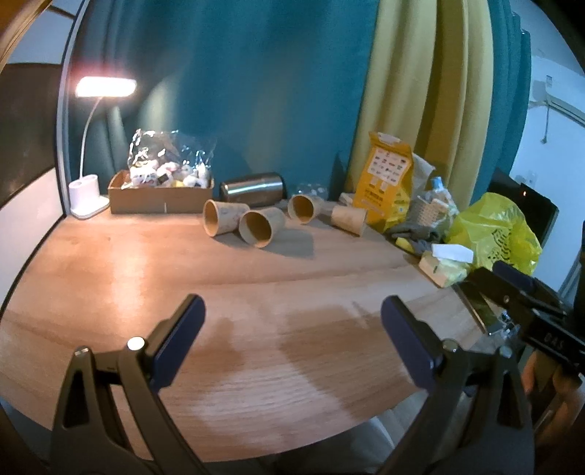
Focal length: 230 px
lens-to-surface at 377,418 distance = 18.6 cm.
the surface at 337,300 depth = 34.2 cm.
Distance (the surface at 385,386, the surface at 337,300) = 15.8 cm.
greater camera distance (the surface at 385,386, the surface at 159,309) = The surface at 159,309.
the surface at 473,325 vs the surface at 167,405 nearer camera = The surface at 167,405.
